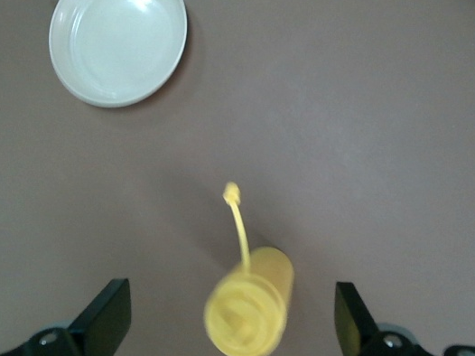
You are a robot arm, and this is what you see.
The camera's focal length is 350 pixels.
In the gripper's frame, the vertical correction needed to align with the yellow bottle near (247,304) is 0.06 metres down.
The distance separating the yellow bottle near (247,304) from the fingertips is 0.12 metres.
